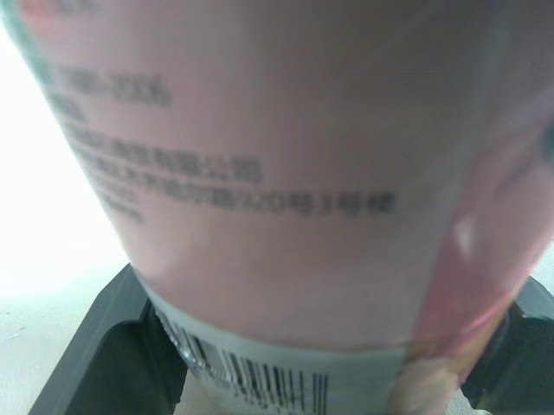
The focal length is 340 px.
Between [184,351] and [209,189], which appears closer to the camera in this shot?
[209,189]

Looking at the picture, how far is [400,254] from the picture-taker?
4.3cm

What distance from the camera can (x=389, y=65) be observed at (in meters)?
0.03

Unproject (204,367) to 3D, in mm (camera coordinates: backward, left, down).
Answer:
(-60, 13, 29)

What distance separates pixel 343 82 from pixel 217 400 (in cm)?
6.2

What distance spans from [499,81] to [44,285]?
13.0cm

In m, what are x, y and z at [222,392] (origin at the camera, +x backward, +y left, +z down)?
(-0.062, 0.010, 0.034)

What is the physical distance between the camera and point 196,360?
0.199 ft

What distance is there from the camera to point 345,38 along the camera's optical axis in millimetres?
31

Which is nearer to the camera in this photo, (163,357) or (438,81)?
(438,81)

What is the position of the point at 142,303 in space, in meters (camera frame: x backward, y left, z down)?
(-0.061, 0.024, 0.017)

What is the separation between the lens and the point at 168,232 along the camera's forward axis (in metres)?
0.05

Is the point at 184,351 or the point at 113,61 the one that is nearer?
the point at 113,61

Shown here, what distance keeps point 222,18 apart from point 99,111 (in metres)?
0.02

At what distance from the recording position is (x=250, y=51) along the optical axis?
0.107 ft

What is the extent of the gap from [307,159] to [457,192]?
0.74 inches

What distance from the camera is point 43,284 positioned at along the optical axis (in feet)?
0.36

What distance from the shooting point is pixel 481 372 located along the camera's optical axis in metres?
0.06

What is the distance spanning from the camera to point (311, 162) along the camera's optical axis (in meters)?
0.04
